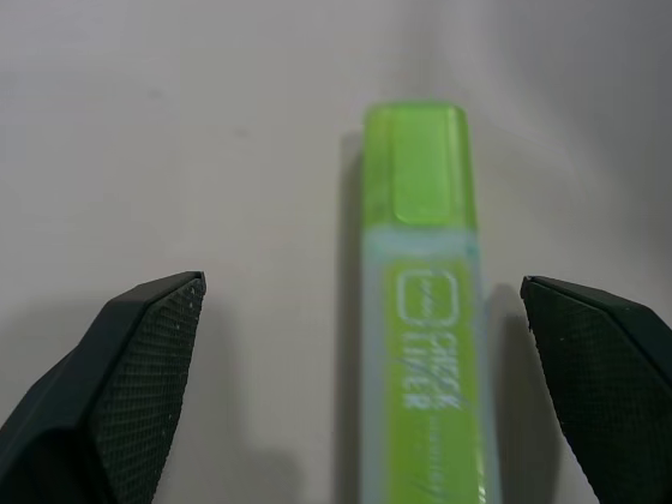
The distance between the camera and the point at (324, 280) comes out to 4 in.
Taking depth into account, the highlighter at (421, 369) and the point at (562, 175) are 3 in apart.
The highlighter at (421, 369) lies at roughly 3 in from the camera.
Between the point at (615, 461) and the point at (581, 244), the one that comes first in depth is the point at (615, 461).
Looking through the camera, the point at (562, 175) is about 5 in away.
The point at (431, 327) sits 3 in from the camera.
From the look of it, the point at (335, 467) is 4 in from the camera.
